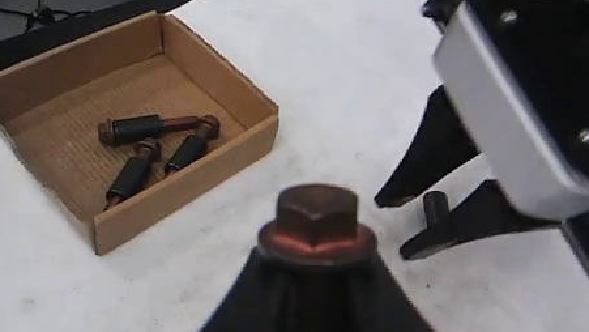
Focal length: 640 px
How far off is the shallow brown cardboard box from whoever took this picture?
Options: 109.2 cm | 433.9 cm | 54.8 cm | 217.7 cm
54.8 cm
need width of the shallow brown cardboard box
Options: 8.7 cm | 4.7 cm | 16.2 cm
16.2 cm
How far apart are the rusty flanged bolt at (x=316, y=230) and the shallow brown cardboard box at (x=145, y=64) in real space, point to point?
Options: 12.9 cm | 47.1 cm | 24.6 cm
47.1 cm
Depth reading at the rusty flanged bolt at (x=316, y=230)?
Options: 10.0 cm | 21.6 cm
10.0 cm
